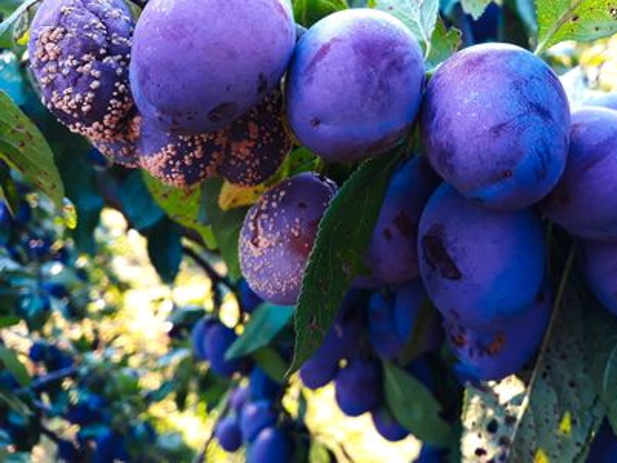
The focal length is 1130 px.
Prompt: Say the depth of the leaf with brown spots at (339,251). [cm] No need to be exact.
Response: Approximately 28cm.

